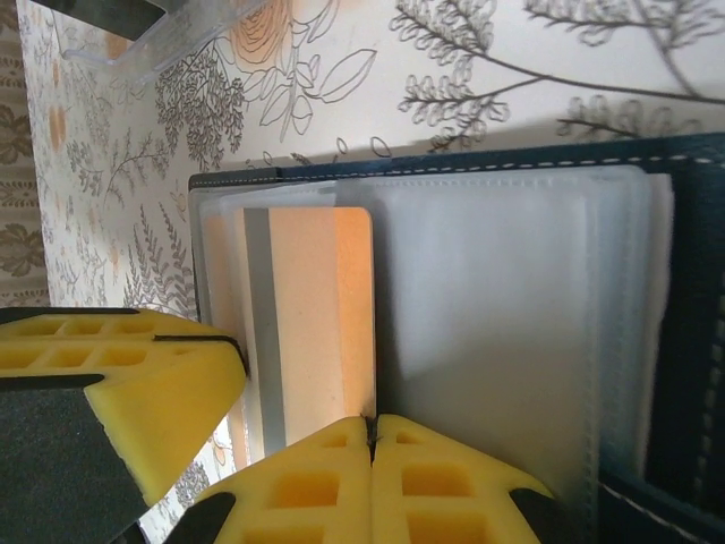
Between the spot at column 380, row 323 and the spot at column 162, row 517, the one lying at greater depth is the spot at column 162, row 517.
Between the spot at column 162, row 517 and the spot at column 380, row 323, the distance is 25.9 centimeters.
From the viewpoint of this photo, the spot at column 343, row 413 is 9.6 centimeters away.
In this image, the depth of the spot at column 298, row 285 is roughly 10.2 centimeters.
